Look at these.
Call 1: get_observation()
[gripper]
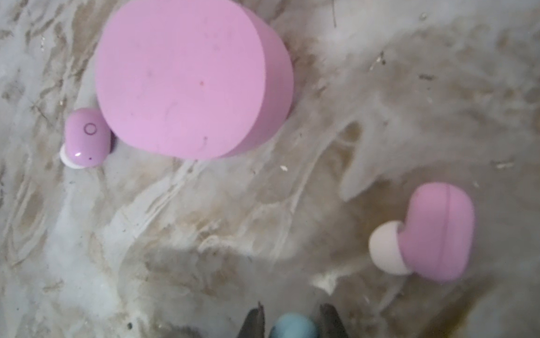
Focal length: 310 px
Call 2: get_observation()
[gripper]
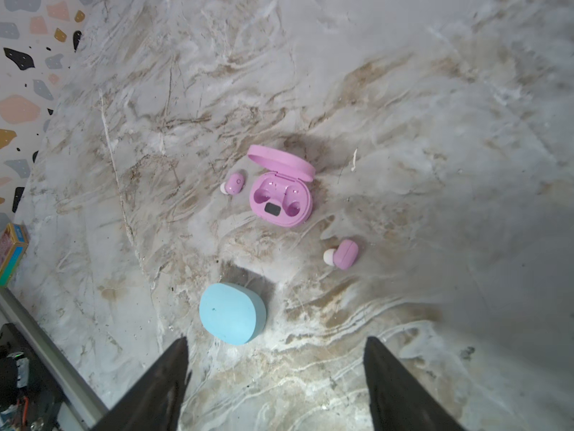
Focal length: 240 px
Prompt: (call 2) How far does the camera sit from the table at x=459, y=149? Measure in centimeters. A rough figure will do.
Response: 18 cm

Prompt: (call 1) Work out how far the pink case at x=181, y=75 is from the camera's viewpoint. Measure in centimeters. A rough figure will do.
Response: 8 cm

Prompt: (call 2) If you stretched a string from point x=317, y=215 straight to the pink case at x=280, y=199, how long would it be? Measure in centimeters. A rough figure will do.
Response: 3 cm

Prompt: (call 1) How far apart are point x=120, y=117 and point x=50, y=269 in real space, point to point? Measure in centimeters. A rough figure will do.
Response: 11 cm

